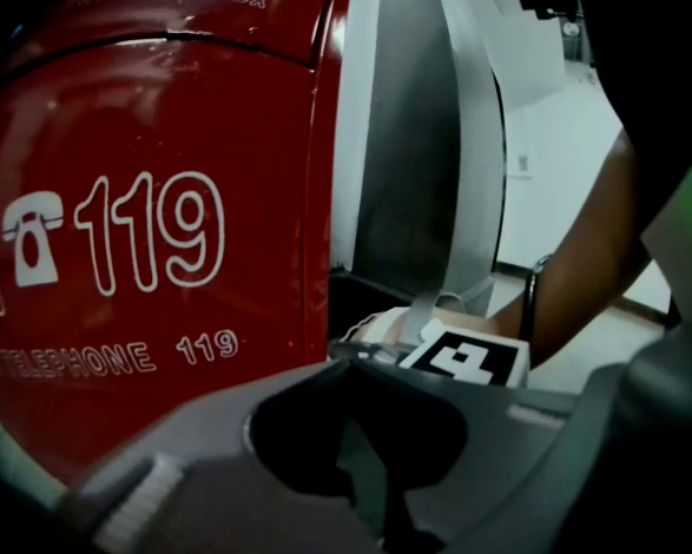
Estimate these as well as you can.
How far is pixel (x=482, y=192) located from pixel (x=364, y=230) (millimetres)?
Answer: 243 mm
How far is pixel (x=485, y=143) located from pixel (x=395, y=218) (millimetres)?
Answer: 251 mm
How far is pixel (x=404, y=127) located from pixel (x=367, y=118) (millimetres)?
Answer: 125 mm
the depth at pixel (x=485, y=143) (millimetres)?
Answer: 243 mm
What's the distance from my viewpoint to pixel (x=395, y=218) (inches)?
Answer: 11.8 in
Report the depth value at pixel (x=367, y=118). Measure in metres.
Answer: 0.313 m
